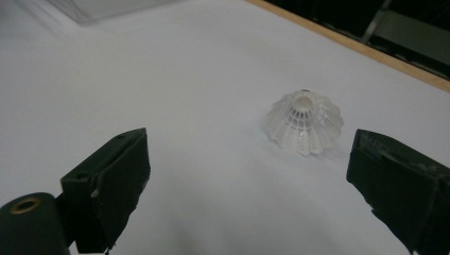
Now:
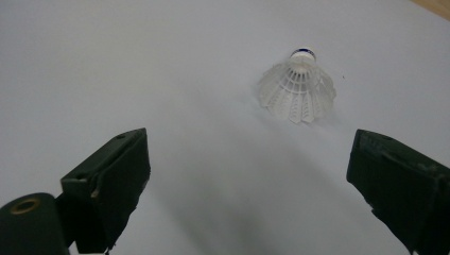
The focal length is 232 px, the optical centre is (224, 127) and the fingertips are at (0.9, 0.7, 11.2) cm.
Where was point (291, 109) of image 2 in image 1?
[298, 143]
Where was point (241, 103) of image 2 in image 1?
[249, 138]
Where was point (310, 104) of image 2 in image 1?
[317, 137]
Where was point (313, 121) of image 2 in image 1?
[322, 153]
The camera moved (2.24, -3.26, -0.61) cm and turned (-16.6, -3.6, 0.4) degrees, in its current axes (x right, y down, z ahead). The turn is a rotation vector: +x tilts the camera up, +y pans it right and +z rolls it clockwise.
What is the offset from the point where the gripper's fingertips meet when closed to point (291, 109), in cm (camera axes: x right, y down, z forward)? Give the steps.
Match in image 1: (298, 143)
Lens distortion: small
With the camera's turn undone = (298, 143) rotated by (16.6, 3.6, -0.4) degrees = (316, 74)
Parallax in y = 74 - 109 = -35 px
Pixels from centre = 74 - 127 = -53 px
Depth = (focal length · move down - pixels from centre · move ahead) / parallax = (232 · (-3.26) - (-53) · (-0.61)) / (-35) = (-756.32 - 32.33) / (-35) = -788.65 / (-35) = 22.5 cm
Right of the camera = (x - centre x) · depth / focal length = (291 - 224) · 22.5 / 232 = 6.5 cm
Down from the camera = (y - centre y) · depth / focal length = (109 - 127) · 22.5 / 232 = -1.7 cm
Offset = (right, down, depth) - fingertips = (6.5, -1.7, 22.5) - (0.9, 0.7, 11.2) = (5.6, -2.4, 11.3) cm
Between the fingers? no
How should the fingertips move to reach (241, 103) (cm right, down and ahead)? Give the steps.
Match in image 1: (249, 138)
Lens distortion: small
With the camera's turn undone = (249, 138) rotated by (16.6, 3.6, -0.4) degrees = (265, 69)
Parallax in y = 69 - 103 = -34 px
Pixels from centre = 69 - 127 = -58 px
Depth = (focal length · move down - pixels from centre · move ahead) / parallax = (232 · (-3.26) - (-58) · (-0.61)) / (-34) = (-756.32 - 35.38) / (-34) = -791.7 / (-34) = 23.3 cm
Right of the camera = (x - centre x) · depth / focal length = (241 - 224) · 23.3 / 232 = 1.7 cm
Down from the camera = (y - centre y) · depth / focal length = (103 - 127) · 23.3 / 232 = -2.4 cm
Offset = (right, down, depth) - fingertips = (1.7, -2.4, 23.3) - (0.9, 0.7, 11.2) = (0.8, -3.1, 12.1) cm
Between the fingers? no
